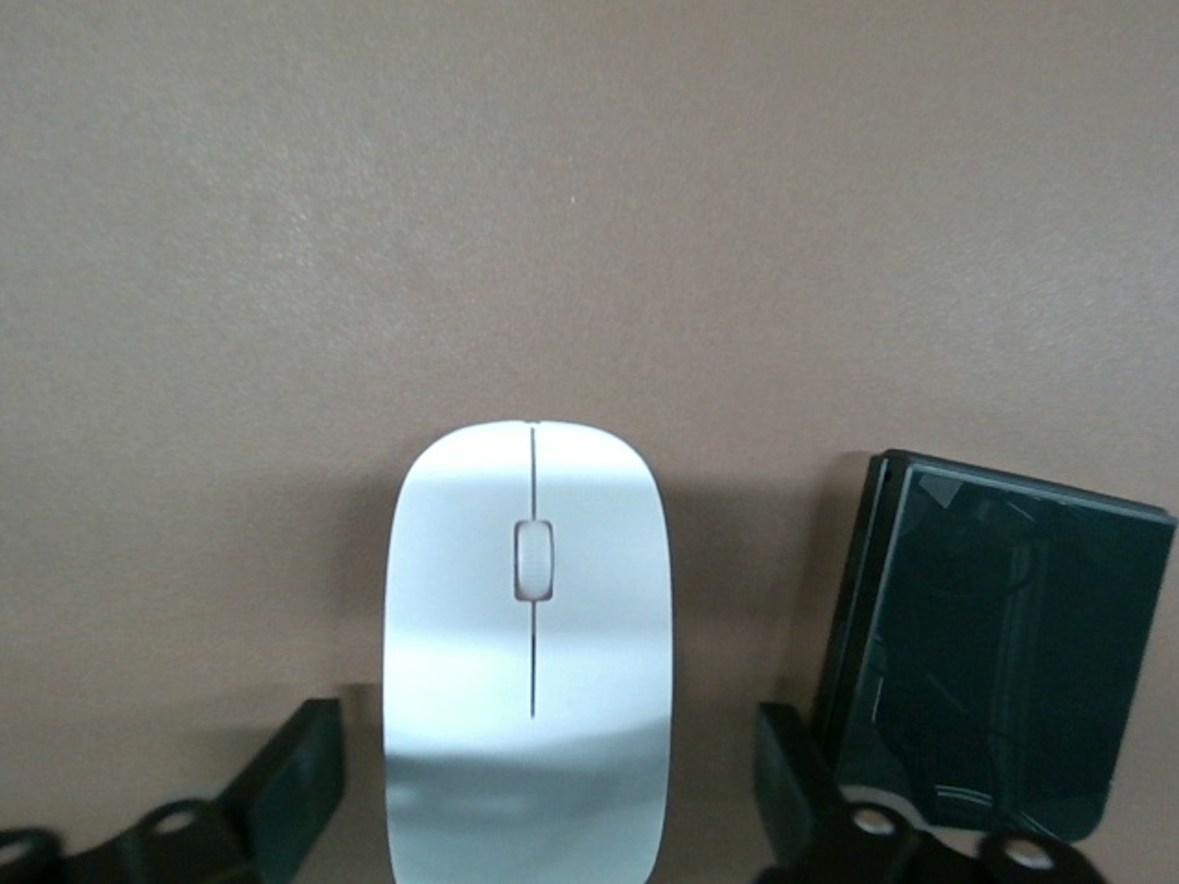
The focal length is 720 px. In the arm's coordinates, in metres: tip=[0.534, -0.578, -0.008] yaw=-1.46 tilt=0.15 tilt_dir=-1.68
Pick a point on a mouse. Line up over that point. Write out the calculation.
Mouse: pixel (529, 645)
Where the gripper would land: (550, 719)
Offset right in the picture ≈ -0.004 m
Offset up in the picture ≈ 0.025 m
Picture right, in the arm's axes = (cos(yaw), sin(yaw)) = (cos(-1.46), sin(-1.46)) = (0.111, -0.994)
Picture up, in the arm's axes = (-sin(yaw), cos(yaw)) = (0.994, 0.111)
Move = offset right × picture right + offset up × picture up = -0.004 × (0.111, -0.994) + 0.025 × (0.994, 0.111) = (0.024, 0.007) m
Target = tip + move = (0.534, -0.578) + (0.024, 0.007) = (0.558, -0.571) m
Distance to move = √(0.024² + 0.007²) = 0.025 m
Already lined up (within 0.02 m)? 0.025 ≥ 0.02, so no
